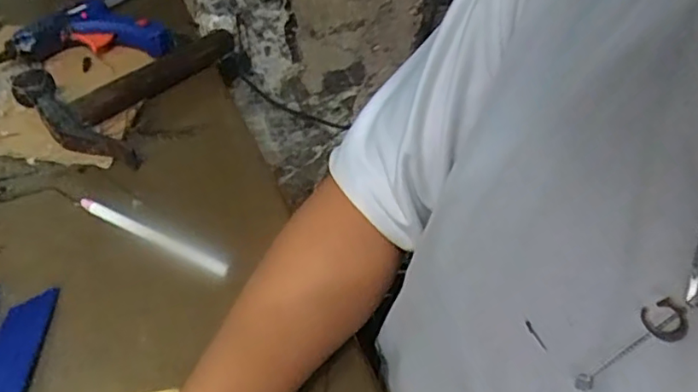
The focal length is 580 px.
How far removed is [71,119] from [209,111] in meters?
0.110

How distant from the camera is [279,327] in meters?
0.309

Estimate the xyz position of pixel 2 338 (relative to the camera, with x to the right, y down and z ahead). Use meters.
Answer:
(-0.210, 0.087, 0.352)

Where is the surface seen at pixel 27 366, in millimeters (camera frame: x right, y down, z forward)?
(-190, 101, 344)

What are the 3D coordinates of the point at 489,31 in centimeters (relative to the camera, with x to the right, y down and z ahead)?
(6.8, -8.0, 28.1)

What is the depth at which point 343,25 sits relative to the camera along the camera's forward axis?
1.847 feet

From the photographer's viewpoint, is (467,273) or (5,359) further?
(5,359)

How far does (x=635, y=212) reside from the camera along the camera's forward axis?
0.634 ft

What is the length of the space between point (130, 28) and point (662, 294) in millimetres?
510

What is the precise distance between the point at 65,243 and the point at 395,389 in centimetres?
25.1

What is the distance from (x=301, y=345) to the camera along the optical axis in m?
0.312

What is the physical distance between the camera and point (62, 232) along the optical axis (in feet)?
1.370

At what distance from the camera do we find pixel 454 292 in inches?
10.34

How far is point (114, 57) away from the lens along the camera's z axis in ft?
1.793

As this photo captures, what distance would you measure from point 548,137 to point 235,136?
318mm

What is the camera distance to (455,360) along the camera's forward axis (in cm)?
26.8

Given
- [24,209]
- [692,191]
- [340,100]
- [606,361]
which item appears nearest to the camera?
[692,191]

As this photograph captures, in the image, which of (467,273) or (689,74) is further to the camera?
(467,273)

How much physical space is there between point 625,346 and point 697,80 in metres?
0.090

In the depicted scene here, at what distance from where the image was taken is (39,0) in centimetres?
63.4

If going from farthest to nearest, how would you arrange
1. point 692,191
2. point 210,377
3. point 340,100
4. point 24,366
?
point 340,100 → point 24,366 → point 210,377 → point 692,191

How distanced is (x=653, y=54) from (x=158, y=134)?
38.7 centimetres
